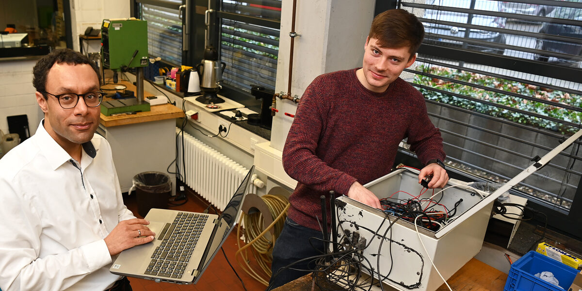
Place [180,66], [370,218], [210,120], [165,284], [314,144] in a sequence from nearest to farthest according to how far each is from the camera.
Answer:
[370,218], [314,144], [165,284], [210,120], [180,66]

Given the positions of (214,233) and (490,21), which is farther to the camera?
(490,21)

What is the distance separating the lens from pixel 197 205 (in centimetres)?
365

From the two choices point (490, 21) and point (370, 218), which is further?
point (490, 21)

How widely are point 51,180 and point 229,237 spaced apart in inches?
78.1

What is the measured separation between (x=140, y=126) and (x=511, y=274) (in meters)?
2.74

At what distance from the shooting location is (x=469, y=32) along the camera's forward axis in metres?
2.14

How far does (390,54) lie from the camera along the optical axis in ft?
4.56

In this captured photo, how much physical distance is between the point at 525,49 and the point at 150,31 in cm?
397

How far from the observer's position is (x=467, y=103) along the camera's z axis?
86.9 inches

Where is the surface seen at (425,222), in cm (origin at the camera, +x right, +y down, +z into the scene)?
(42, 24, 138)

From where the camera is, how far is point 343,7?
226 centimetres

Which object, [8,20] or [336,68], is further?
[8,20]

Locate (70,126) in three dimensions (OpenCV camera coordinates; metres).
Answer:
(-0.67, -0.06, 1.35)

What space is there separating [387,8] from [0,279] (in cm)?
207

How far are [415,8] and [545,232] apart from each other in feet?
4.13

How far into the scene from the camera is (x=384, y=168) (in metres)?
1.65

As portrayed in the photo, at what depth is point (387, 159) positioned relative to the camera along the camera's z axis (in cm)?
163

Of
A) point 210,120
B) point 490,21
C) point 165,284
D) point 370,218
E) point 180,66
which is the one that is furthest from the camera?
point 180,66

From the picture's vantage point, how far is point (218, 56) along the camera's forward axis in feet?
11.6

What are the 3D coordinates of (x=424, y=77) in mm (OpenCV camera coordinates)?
(710, -360, 2361)

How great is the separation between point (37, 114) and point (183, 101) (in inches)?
67.8

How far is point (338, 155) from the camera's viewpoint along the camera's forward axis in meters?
1.56
